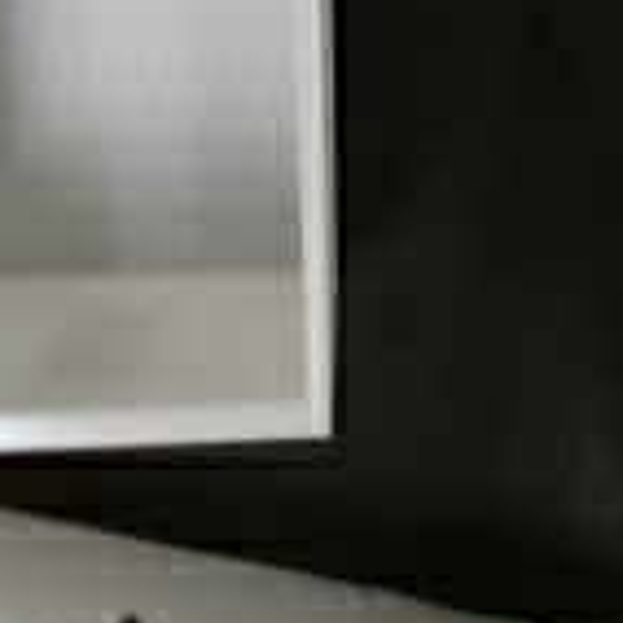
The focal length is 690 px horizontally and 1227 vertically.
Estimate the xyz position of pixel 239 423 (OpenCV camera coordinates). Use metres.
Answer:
(-0.015, 0.014, 0.152)

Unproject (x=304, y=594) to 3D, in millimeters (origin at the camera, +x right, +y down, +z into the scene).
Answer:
(-2, 47, 205)

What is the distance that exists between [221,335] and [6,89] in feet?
0.20

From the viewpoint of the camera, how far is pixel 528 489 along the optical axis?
0.648ft

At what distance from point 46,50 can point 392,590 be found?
0.411 feet

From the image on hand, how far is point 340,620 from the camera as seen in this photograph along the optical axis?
0.20 meters

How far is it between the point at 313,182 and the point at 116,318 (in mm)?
63

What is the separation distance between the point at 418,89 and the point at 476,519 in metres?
0.08

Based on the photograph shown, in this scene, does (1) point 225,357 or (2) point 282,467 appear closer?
(1) point 225,357

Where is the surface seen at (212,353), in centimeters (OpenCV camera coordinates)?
(-2.3, 0.5, 16.5)

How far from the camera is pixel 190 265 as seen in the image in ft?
0.61

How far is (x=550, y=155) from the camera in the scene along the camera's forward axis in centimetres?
17.3

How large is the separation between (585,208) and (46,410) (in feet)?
0.43

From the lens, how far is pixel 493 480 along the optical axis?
7.77 inches

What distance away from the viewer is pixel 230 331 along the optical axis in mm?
169

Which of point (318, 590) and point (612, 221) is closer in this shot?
point (612, 221)

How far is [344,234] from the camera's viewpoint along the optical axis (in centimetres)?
18.1

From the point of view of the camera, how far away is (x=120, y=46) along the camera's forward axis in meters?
0.17

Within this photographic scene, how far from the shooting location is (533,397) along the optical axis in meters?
0.19

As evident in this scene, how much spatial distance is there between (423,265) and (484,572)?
0.06 meters

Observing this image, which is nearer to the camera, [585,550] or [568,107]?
[568,107]
